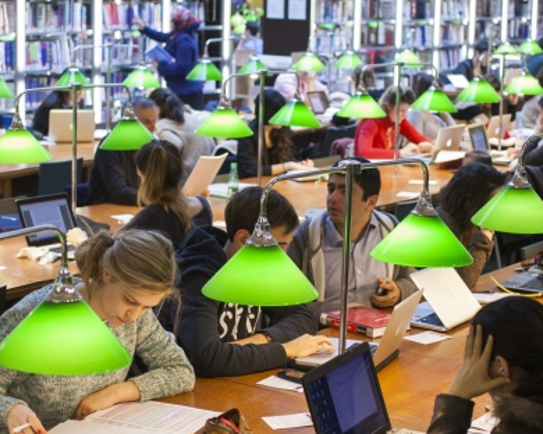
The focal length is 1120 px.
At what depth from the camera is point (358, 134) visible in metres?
7.97

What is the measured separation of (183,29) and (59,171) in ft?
14.2

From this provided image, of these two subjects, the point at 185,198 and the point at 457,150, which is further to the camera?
the point at 457,150

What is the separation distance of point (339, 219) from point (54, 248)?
137 cm

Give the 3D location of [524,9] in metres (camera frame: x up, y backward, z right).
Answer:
(2.97, -15.81, 3.61)

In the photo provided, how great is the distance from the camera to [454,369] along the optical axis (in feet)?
11.9

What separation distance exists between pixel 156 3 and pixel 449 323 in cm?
858

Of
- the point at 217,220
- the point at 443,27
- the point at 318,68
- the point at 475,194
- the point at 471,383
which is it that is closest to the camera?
the point at 471,383

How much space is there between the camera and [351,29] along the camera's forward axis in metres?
13.2

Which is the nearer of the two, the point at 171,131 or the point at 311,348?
the point at 311,348

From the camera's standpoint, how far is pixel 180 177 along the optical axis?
4717 mm

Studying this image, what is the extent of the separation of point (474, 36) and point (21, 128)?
11.2 metres

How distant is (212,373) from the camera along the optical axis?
3425mm

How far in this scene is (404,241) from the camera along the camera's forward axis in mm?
3011

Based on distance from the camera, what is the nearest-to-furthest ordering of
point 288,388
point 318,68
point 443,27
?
point 288,388 → point 318,68 → point 443,27

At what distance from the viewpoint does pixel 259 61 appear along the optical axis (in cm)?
1087

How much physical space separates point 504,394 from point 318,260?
1.88 metres

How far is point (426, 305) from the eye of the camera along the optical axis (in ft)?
14.3

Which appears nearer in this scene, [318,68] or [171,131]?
[171,131]

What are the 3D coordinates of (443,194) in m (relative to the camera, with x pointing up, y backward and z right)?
(0.10, -4.78, 0.74)

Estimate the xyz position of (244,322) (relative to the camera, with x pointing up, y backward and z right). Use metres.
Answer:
(-0.36, -3.84, -0.09)

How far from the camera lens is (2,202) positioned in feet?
18.4

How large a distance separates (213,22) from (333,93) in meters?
1.87
